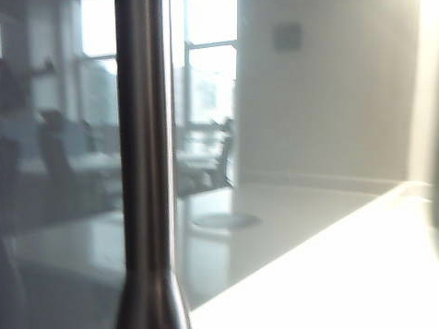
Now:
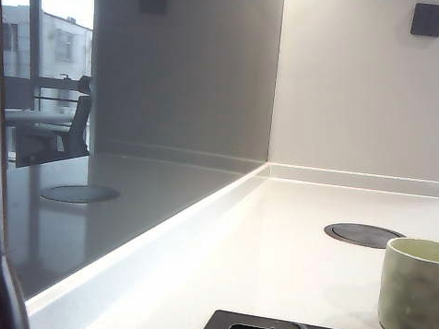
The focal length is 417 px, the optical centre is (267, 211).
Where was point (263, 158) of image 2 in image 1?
[400, 177]
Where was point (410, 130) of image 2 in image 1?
out of view
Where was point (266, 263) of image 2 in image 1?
[420, 290]
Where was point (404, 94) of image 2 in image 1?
out of view
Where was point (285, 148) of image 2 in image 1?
[427, 167]
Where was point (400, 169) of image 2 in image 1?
out of view
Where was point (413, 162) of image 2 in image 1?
out of view
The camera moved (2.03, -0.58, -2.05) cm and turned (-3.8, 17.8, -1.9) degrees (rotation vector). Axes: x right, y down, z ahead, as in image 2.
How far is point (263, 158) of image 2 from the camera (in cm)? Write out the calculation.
Same point in image 1: (400, 177)
Lens distortion: small
Without the rotation = (400, 177) rotated by (3.8, -17.8, 1.9) degrees = (268, 153)
Disparity in x = 268 − 263 = 5 px, too small to triangulate
Depth by eye ≈ 131.0 cm
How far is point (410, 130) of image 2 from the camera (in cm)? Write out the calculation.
Same point in image 1: out of view, so can't triangulate
Depth by eye ≈ 129.7 cm
